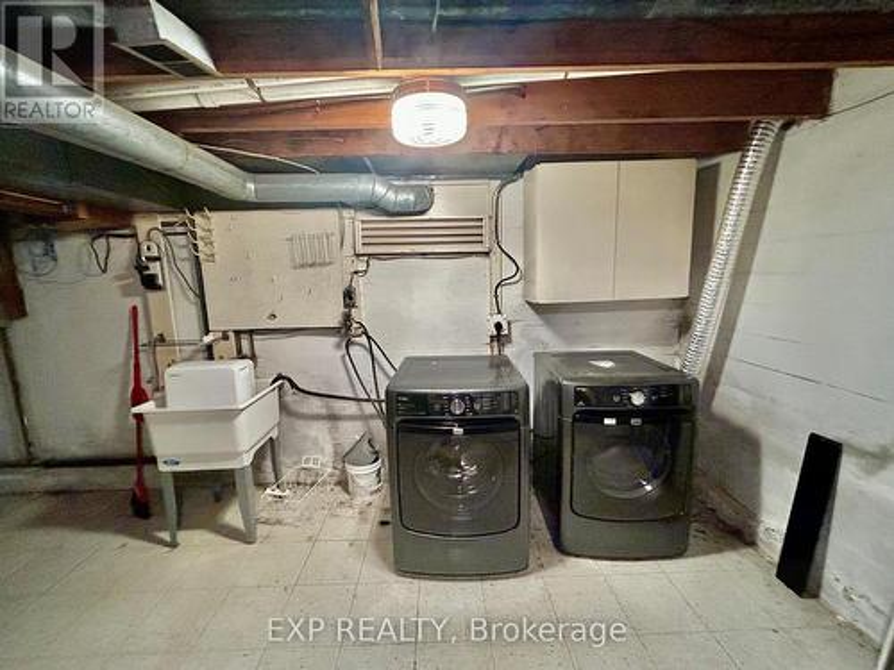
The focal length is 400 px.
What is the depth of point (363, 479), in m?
2.500
